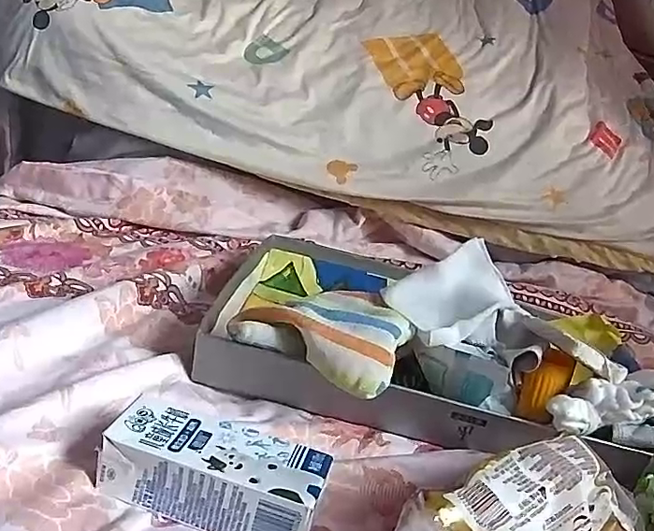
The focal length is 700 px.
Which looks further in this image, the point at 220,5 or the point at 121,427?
the point at 220,5

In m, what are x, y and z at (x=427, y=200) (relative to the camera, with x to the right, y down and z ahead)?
(0.114, -0.074, 0.788)

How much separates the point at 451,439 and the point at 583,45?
682mm

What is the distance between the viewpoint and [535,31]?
0.896m

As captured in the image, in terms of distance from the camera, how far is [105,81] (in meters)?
0.738

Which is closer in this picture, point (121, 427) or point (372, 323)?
point (121, 427)

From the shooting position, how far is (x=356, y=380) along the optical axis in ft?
1.377

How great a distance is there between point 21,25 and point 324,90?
0.366 metres

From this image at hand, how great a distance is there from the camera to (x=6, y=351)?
0.400m

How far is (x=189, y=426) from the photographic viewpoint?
35.5 cm

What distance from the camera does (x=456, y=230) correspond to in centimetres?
80.9

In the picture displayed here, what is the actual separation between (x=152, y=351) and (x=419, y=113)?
45.7 centimetres

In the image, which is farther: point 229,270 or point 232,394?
point 229,270

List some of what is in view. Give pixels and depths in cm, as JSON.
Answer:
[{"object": "white milk carton", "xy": [213, 473], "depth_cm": 32.2}]

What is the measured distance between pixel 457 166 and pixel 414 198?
0.063 meters

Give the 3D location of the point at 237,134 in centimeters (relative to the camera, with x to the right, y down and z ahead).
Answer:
(-9.4, -14.5, 75.7)

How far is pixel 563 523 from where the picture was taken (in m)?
0.319

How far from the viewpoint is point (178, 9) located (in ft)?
2.611
